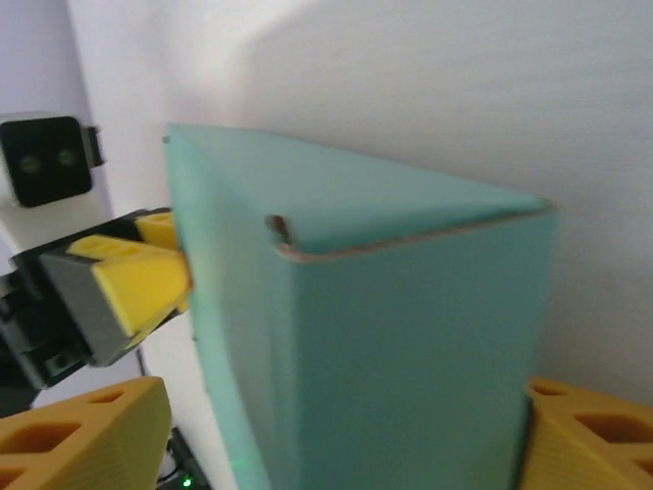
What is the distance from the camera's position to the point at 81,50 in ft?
1.668

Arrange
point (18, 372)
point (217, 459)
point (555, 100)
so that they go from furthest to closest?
point (217, 459) → point (18, 372) → point (555, 100)

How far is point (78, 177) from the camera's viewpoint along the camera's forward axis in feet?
0.650

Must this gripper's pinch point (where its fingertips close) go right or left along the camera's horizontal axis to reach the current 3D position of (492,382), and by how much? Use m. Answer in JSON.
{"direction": "right", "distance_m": 0.025}

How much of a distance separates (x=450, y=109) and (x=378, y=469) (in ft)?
0.257

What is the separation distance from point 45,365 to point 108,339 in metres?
0.050

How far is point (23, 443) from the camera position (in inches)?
2.76

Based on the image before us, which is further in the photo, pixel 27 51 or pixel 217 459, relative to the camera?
pixel 27 51

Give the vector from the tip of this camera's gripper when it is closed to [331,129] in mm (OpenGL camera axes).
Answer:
(0, 74, -40)

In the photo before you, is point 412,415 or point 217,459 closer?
point 412,415

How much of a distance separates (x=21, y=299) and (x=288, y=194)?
0.173 meters

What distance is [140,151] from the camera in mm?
361

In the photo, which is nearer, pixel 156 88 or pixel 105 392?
pixel 105 392

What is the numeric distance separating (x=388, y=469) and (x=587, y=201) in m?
0.061

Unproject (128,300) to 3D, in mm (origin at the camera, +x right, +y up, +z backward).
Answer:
(-74, -21, -146)

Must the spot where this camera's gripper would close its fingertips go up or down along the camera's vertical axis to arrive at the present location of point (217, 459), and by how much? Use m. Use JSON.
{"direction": "down", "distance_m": 0.163}

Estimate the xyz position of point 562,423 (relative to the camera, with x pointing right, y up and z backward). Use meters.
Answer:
(0.040, -0.030, -0.067)

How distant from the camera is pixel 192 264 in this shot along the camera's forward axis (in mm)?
153

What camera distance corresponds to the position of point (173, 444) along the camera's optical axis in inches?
19.16

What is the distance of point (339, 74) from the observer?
4.91 inches

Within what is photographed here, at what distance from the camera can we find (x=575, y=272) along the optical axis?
3.15 inches

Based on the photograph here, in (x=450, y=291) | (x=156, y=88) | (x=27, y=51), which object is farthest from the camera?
(x=27, y=51)

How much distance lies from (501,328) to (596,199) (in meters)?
0.035

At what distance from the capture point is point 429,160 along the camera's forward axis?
104 mm

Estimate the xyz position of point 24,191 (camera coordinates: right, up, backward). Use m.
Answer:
(-0.138, 0.024, -0.179)

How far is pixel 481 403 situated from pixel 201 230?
0.085 meters

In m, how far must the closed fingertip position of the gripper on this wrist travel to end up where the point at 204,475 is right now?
0.418
